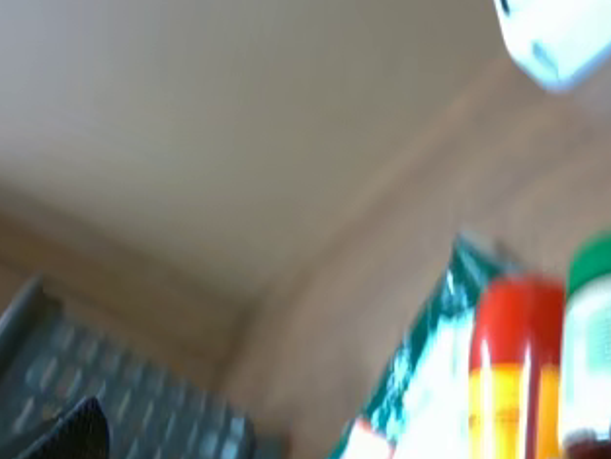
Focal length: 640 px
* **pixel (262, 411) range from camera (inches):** 31.2
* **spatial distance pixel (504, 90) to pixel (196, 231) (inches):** 23.4
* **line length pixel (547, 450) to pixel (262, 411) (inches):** 22.6
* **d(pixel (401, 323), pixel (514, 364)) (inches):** 10.7
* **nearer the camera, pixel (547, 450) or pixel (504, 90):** pixel (547, 450)
